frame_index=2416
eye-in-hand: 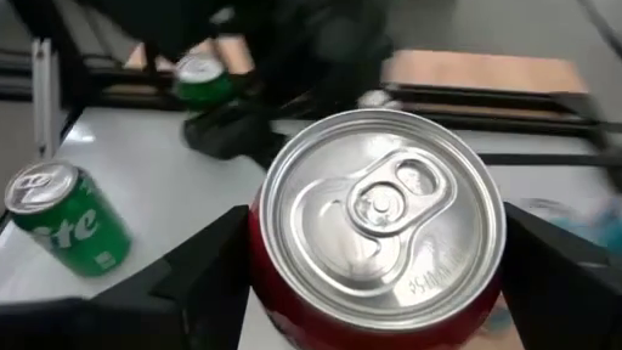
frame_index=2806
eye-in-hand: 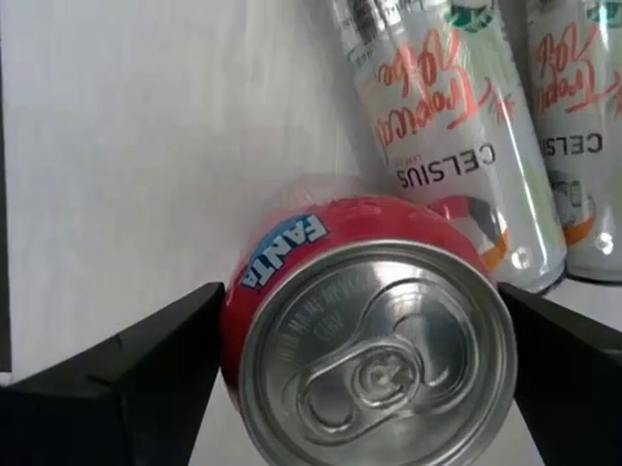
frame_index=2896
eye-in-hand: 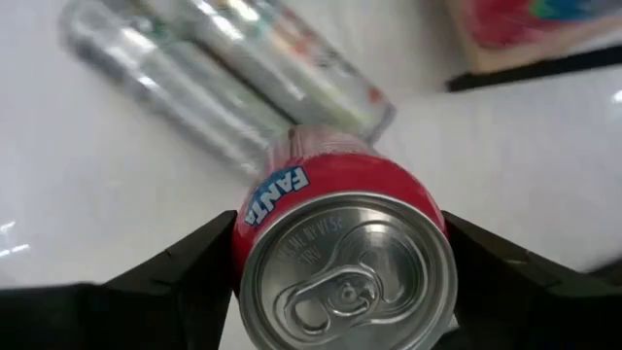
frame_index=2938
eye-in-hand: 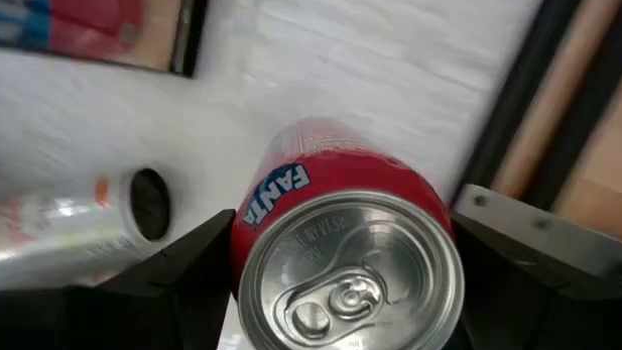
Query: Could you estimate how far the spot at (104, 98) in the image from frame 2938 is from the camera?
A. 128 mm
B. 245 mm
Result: B
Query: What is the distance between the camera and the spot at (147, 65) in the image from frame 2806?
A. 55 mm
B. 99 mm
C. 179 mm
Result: C
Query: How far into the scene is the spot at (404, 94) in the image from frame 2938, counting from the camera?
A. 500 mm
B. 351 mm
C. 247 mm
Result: C
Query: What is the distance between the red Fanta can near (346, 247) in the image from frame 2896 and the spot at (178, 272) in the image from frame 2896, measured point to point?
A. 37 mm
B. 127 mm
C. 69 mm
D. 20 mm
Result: A
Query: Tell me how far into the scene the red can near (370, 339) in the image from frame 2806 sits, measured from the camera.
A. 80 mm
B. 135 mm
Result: A
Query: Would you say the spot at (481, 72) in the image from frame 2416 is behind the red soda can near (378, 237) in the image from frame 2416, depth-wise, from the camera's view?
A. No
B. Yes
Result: B
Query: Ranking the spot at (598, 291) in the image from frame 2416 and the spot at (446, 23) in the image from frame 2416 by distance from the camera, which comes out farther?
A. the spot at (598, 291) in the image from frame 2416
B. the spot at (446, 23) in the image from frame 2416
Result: B
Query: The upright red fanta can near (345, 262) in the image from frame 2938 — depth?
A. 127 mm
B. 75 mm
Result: B
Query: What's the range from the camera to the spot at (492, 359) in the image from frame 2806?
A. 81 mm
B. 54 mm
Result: A
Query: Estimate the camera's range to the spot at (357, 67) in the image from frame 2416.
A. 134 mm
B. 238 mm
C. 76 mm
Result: B
